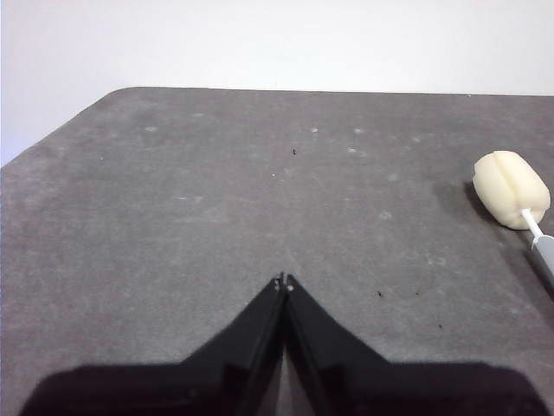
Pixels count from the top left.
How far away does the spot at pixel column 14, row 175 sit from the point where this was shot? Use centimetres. 43.5 centimetres
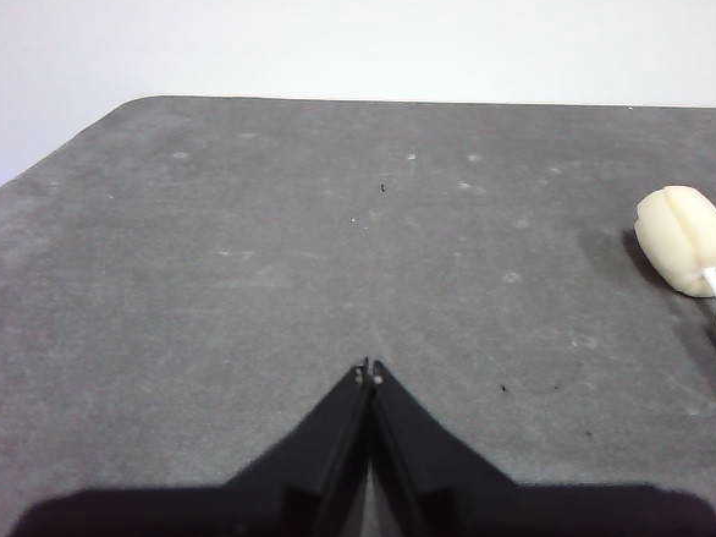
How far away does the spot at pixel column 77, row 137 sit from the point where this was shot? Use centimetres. 60.3 centimetres
